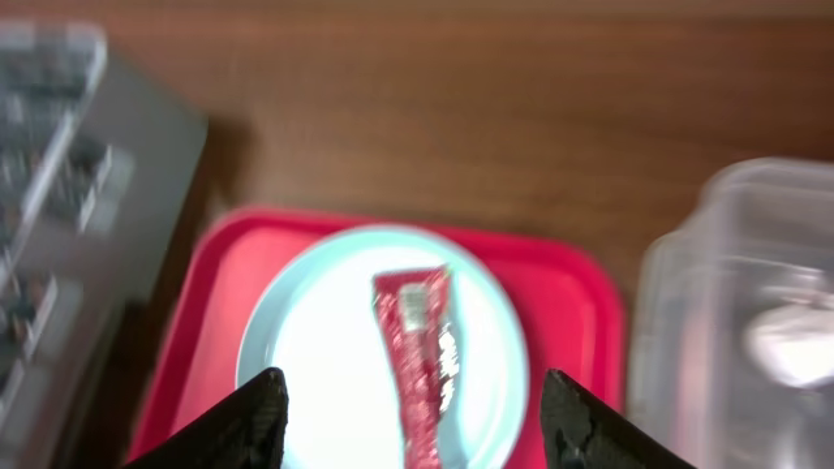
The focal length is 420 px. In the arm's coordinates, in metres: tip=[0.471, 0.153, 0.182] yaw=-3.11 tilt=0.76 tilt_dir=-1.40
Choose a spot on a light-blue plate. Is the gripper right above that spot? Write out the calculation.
Light-blue plate: pixel (310, 336)
Going straight down, the gripper lands at: (451, 381)
Error right in the image ≈ -0.097 m
Error up in the image ≈ 0.028 m
Image right, in the arm's axes = (cos(yaw), sin(yaw)) = (cos(-3.11), sin(-3.11)) = (-1.000, -0.032)
Image up, in the arm's axes = (-sin(yaw), cos(yaw)) = (0.032, -1.000)
Move = error right × image right + error up × image up = -0.097 × (-1.000, -0.032) + 0.028 × (0.032, -1.000) = (0.098, -0.025) m
New position = tip + move = (0.471, 0.153) + (0.098, -0.025) = (0.569, 0.128) m
Length of the move = √(0.098² + (-0.025)²) = 0.101 m
Lined up (within 0.02 m)? 0.101 ≥ 0.02, so no
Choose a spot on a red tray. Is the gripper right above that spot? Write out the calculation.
Red tray: pixel (560, 288)
Going straight down, the gripper lands at: (451, 381)
Error right in the image ≈ 0.073 m
Error up in the image ≈ 0.059 m
Image right, in the arm's axes = (cos(yaw), sin(yaw)) = (cos(-3.11), sin(-3.11)) = (-1.000, -0.032)
Image up, in the arm's axes = (-sin(yaw), cos(yaw)) = (0.032, -1.000)
Move = error right × image right + error up × image up = 0.073 × (-1.000, -0.032) + 0.059 × (0.032, -1.000) = (-0.071, -0.061) m
New position = tip + move = (0.471, 0.153) + (-0.071, -0.061) = (0.400, 0.092) m
Length of the move = √((-0.071)² + (-0.061)²) = 0.094 m
Lined up (within 0.02 m)? 0.094 ≥ 0.02, so no
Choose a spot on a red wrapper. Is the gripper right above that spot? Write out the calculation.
Red wrapper: pixel (409, 292)
Going straight down, the gripper lands at: (451, 381)
Error right in the image ≈ -0.027 m
Error up in the image ≈ 0.056 m
Image right, in the arm's axes = (cos(yaw), sin(yaw)) = (cos(-3.11), sin(-3.11)) = (-1.000, -0.032)
Image up, in the arm's axes = (-sin(yaw), cos(yaw)) = (0.032, -1.000)
Move = error right × image right + error up × image up = -0.027 × (-1.000, -0.032) + 0.056 × (0.032, -1.000) = (0.029, -0.055) m
New position = tip + move = (0.471, 0.153) + (0.029, -0.055) = (0.500, 0.098) m
Length of the move = √(0.029² + (-0.055)²) = 0.062 m
Lined up (within 0.02 m)? 0.062 ≥ 0.02, so no
